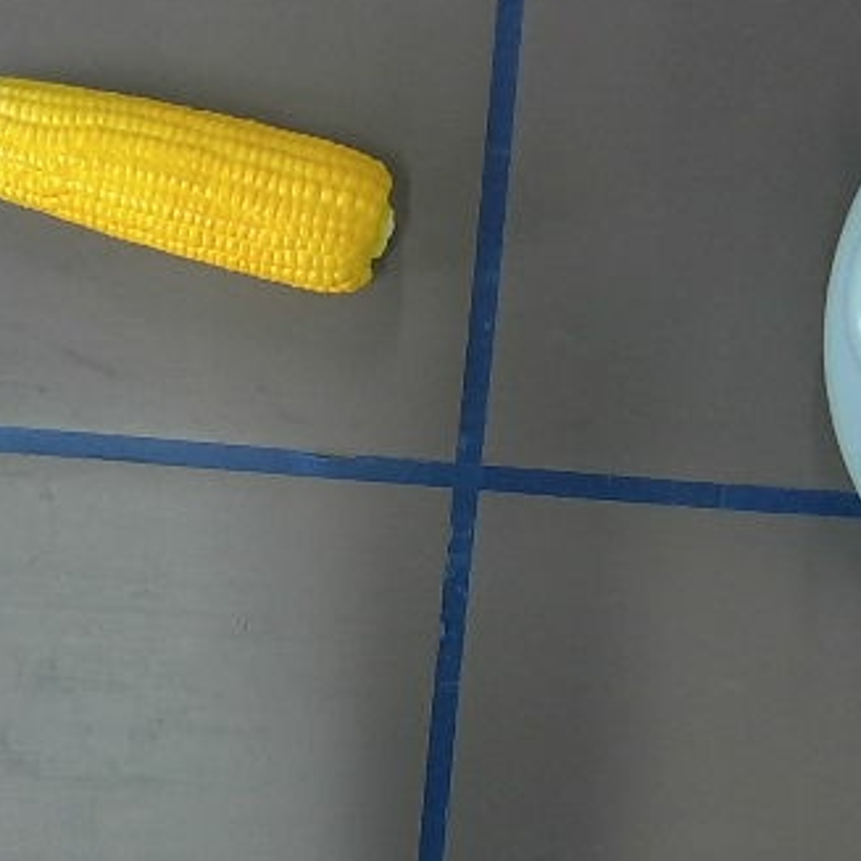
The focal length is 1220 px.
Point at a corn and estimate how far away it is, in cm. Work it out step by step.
Location: (143, 182)
Edge pixels: (115, 239), (151, 99)
Apparent size = √((151 - 115)² + (239 - 99)²) = 145 px
Real size ≈ 4.8 cm
Depth = focal length × real size / apparent size = 1220 × 4.8 / 145 = 40.4 cm
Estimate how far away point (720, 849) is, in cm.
47.3
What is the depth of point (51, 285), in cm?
45.1
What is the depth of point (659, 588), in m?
0.464
